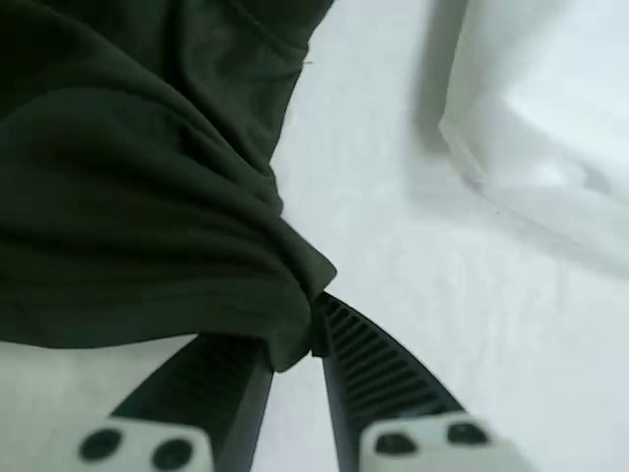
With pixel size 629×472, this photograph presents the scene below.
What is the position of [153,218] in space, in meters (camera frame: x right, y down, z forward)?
(-0.049, -0.005, 0.128)

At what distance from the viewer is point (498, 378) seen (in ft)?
0.507

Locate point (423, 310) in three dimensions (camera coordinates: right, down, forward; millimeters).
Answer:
(34, 25, 152)

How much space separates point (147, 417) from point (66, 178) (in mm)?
80

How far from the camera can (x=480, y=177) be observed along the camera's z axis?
133 mm

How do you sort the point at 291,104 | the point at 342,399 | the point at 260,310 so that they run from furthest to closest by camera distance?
the point at 291,104 → the point at 260,310 → the point at 342,399

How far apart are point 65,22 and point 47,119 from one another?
0.028 metres

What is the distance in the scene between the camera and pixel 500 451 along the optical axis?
69 mm

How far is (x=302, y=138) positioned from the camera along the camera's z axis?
0.147 meters

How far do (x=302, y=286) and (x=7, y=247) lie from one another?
3.36 inches

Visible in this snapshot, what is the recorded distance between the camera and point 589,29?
0.410 ft

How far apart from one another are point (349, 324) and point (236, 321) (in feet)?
0.097

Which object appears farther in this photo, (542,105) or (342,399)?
(542,105)

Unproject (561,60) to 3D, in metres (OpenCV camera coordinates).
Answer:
(0.066, -0.049, 0.124)

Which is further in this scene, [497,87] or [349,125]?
[349,125]

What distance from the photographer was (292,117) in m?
0.147

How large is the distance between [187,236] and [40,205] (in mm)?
42

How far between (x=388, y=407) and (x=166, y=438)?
0.130ft

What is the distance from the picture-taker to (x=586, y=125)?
12.4 centimetres

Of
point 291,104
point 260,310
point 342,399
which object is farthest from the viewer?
point 291,104

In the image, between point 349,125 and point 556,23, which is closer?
point 556,23

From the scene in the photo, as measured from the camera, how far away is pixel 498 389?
0.508 ft

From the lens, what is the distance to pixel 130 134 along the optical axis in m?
0.125
